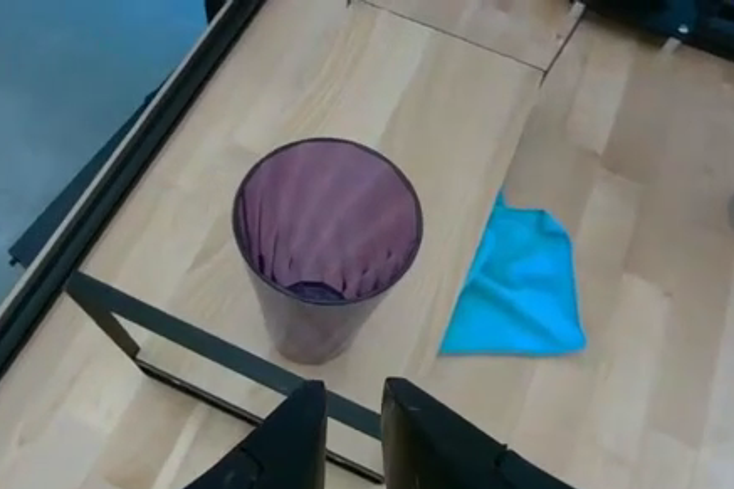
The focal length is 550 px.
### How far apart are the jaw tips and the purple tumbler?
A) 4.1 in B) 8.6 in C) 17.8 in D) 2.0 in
B

